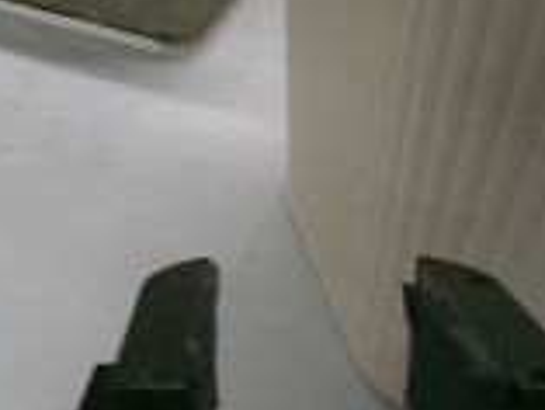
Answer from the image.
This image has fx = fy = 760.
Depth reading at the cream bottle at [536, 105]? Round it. 10 cm
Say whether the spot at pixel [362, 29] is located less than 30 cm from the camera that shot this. yep
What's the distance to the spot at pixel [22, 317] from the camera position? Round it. 19 cm
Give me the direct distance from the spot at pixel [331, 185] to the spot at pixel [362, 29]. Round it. 5 cm
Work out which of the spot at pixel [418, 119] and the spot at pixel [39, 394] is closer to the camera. the spot at pixel [418, 119]
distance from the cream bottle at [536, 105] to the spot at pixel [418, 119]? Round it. 2 cm
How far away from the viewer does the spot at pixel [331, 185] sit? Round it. 16 cm
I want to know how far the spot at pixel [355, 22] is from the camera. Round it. 13 cm
